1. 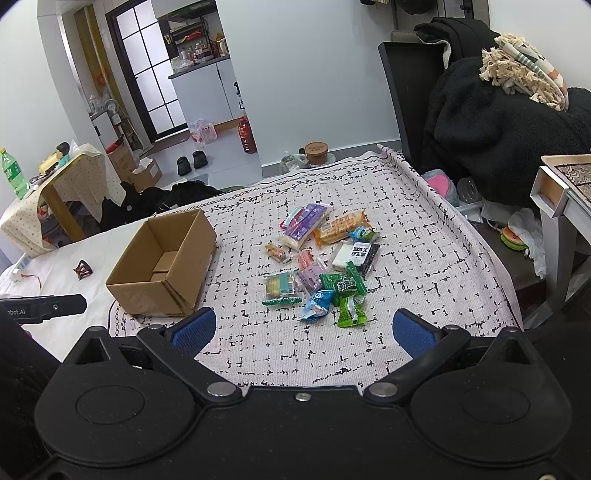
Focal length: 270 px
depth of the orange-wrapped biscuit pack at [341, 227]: 49 cm.
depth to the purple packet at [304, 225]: 52 cm.
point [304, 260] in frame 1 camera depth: 47 cm.
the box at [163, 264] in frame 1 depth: 56 cm.
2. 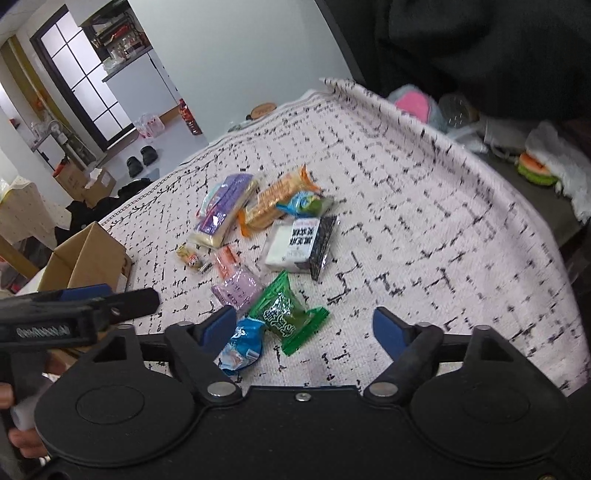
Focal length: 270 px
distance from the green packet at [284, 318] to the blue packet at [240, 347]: 5 cm.
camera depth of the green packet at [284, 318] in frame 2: 22 cm.
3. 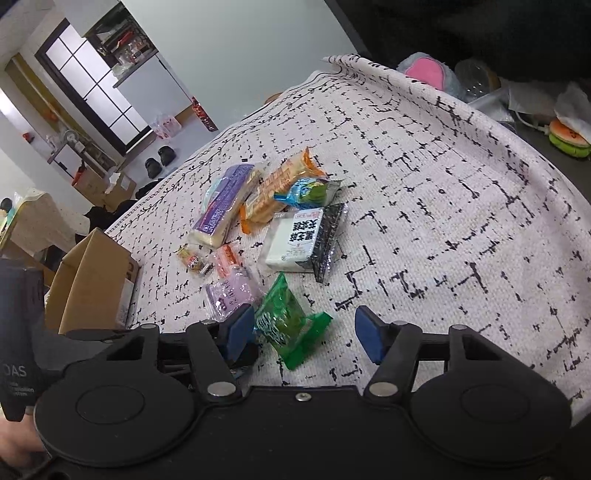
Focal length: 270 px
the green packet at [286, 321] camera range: 18 cm.
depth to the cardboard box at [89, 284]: 28 cm.
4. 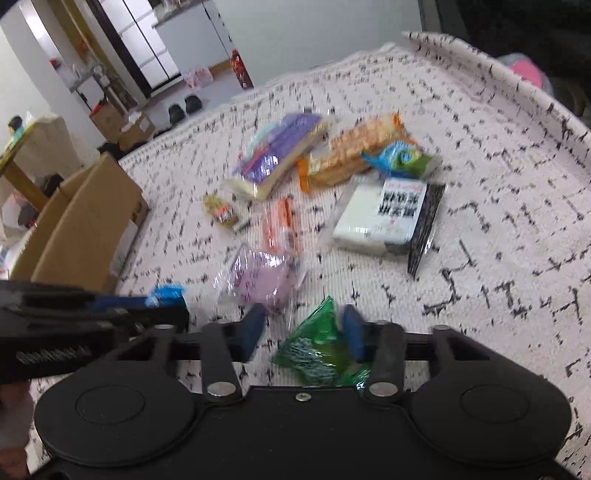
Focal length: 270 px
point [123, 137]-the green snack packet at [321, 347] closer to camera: The green snack packet at [321, 347].
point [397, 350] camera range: 7 cm.
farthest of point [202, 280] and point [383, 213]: Point [202, 280].
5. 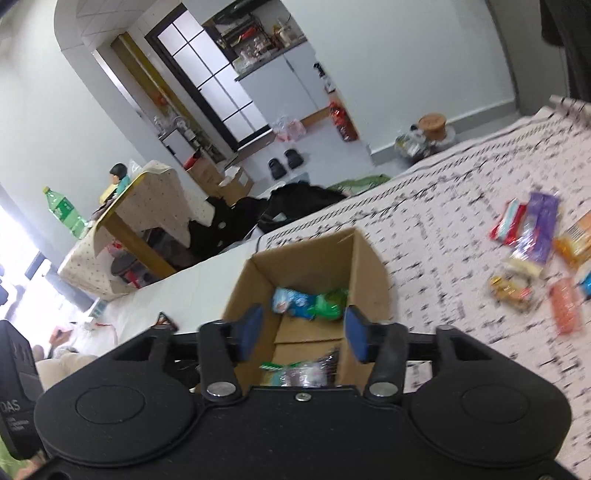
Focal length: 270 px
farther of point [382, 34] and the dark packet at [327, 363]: Point [382, 34].
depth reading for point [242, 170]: 199 cm.
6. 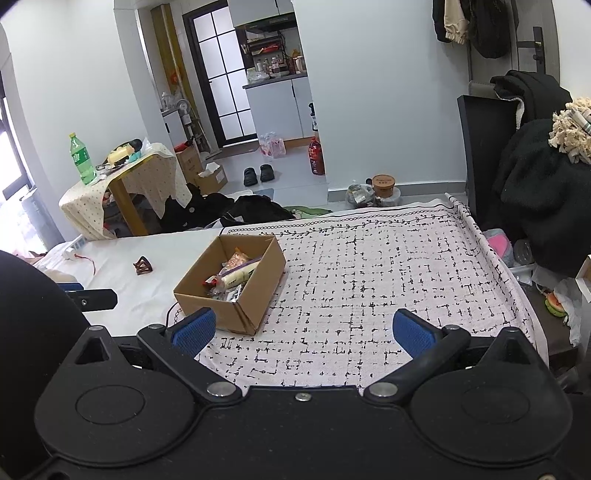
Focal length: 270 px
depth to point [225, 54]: 259 cm.
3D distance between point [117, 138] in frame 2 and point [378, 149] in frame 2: 333 cm.
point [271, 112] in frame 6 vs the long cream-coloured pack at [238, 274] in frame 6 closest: The long cream-coloured pack at [238, 274] in frame 6.
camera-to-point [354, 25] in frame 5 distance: 93 cm.
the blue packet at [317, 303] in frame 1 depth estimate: 39 cm.
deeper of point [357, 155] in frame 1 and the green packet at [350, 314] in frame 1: Point [357, 155] in frame 1.
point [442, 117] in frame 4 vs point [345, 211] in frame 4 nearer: Point [345, 211] in frame 4.
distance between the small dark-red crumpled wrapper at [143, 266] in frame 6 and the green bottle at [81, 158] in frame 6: 63 cm.
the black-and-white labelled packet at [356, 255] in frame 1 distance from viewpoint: 44 cm.
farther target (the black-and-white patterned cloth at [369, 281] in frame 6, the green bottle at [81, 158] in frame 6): The green bottle.
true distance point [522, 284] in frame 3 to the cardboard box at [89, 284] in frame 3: 45 cm.
